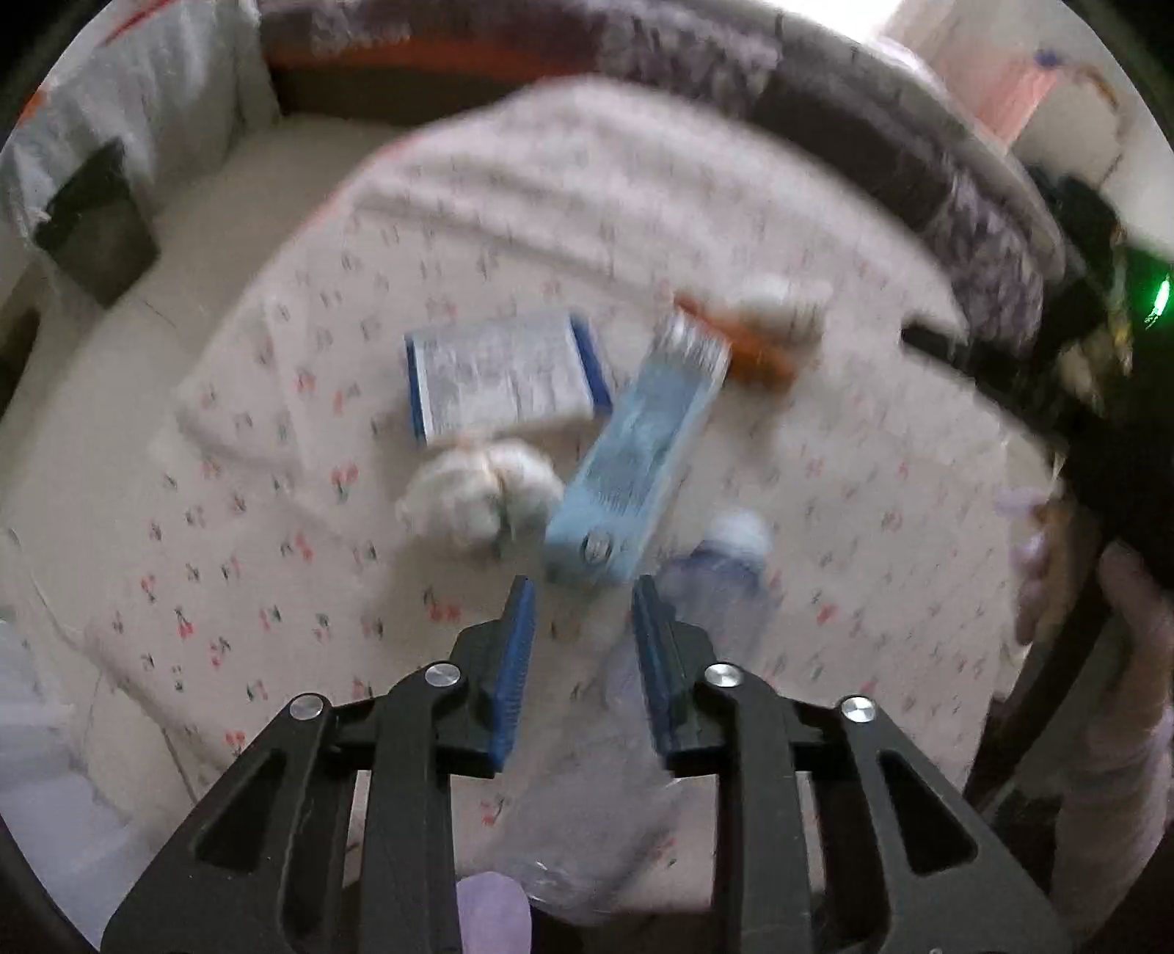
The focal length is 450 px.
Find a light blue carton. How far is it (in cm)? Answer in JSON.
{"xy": [601, 528], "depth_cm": 16.2}
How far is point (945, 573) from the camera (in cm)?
24.3
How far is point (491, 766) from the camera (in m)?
0.060
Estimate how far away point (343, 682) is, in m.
0.170
